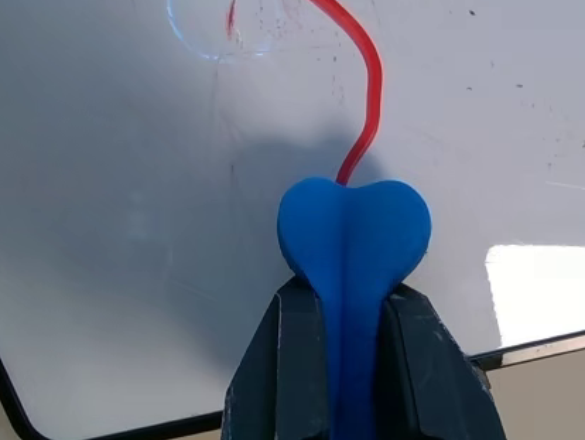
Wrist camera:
* **the eraser seen at <353, 234> camera depth:** 4.3 inches.
* **depth separation the spot at <454, 392> to the spot at <52, 147>:** 1.8 inches.
* **the spot at <158, 74> depth:** 5.1 inches.
* **the spot at <324, 249> depth:** 4.2 inches.
* **distance camera to the spot at <361, 228>:** 4.3 inches.
* **the spot at <180, 119> distance to camera:** 5.2 inches.
* **camera-to-spot at <305, 337> distance:** 3.5 inches.
* **the spot at <454, 392> distance from the spot at <324, 249>:** 1.5 inches.
